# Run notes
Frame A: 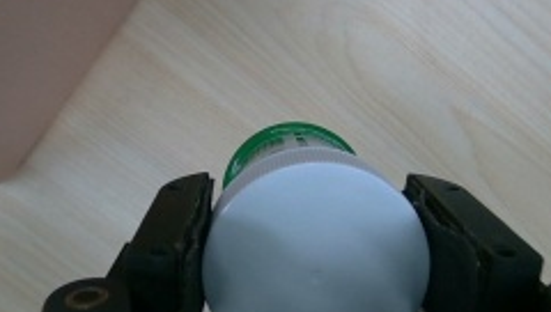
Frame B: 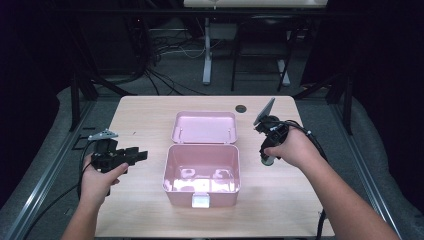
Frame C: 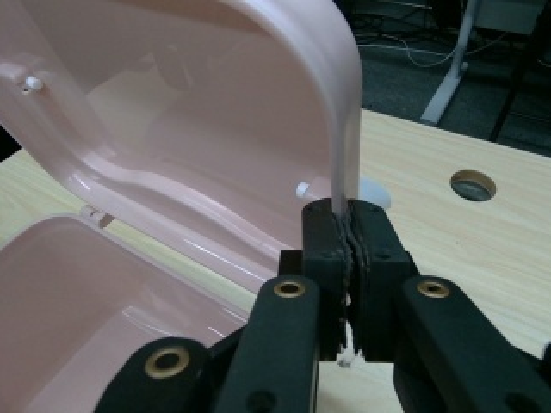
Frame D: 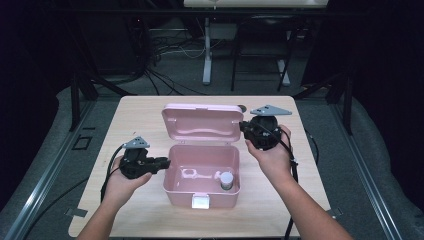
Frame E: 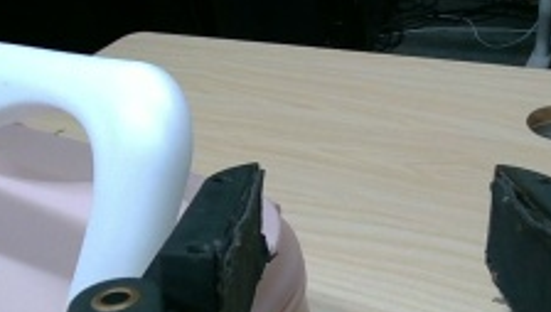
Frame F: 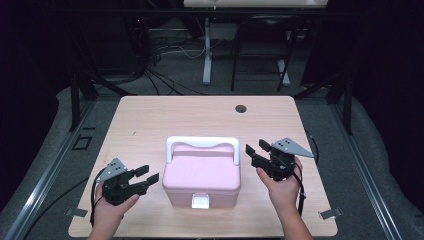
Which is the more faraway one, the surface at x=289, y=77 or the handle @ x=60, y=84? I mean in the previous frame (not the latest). the surface at x=289, y=77
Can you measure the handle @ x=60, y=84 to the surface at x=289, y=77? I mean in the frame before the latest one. about 42.4 cm
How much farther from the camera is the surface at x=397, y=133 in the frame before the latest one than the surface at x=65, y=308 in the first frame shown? 36.5 cm
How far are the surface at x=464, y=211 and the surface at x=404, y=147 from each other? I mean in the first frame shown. about 17.7 cm
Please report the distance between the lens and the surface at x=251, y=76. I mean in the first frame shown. about 24.4 cm
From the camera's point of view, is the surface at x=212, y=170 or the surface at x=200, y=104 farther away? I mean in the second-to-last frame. the surface at x=200, y=104
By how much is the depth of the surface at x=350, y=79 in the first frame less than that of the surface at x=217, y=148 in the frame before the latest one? 21.3 cm
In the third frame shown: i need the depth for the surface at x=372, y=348 about 7.8 cm
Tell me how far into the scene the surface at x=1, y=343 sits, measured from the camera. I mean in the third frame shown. about 26.9 cm
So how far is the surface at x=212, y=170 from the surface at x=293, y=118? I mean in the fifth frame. about 8.9 cm
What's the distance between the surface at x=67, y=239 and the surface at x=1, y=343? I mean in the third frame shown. about 8.1 cm
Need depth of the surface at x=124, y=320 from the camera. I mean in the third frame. about 34.1 cm
